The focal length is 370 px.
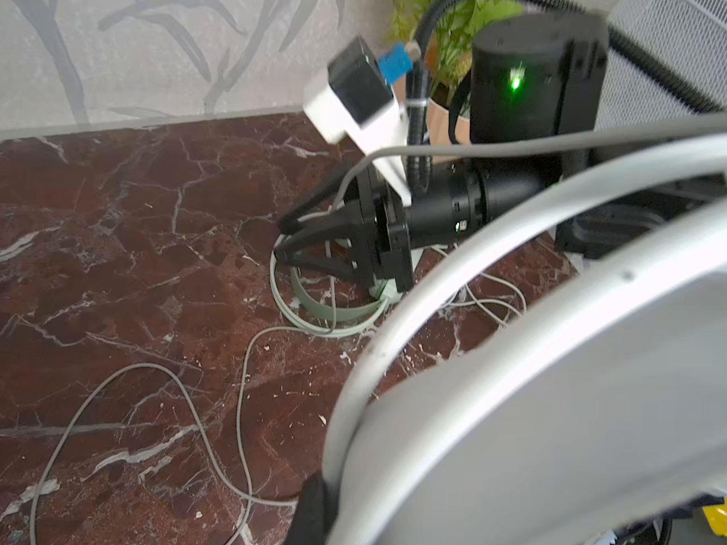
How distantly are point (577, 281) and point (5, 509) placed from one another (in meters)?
0.509

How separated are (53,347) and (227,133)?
0.418 metres

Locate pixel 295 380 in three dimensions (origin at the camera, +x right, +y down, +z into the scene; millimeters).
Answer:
(-90, 133, 480)

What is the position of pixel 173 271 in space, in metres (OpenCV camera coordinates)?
(-0.263, 0.000, 0.500)

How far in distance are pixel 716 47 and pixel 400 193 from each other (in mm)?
629

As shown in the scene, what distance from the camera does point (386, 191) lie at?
0.869ft

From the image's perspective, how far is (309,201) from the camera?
0.297 meters

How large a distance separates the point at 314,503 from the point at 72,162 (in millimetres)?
653

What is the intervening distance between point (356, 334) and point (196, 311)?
0.733ft

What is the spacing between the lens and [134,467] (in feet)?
1.237

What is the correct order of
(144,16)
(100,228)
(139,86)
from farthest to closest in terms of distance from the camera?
(139,86), (144,16), (100,228)

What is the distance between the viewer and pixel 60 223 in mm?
483

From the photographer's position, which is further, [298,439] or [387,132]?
[298,439]

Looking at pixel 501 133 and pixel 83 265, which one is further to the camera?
pixel 83 265

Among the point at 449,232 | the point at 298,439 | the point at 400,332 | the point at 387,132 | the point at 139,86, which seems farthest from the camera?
the point at 139,86

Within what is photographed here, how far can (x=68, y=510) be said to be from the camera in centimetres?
34.1

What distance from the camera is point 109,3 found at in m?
0.501

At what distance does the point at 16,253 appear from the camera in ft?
1.464

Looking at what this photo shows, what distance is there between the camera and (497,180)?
26.0cm

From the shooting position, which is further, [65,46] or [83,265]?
[65,46]

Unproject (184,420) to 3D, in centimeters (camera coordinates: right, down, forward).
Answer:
(-20.9, 16.2, 41.4)

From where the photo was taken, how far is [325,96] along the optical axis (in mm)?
213

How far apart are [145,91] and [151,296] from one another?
13.79 inches
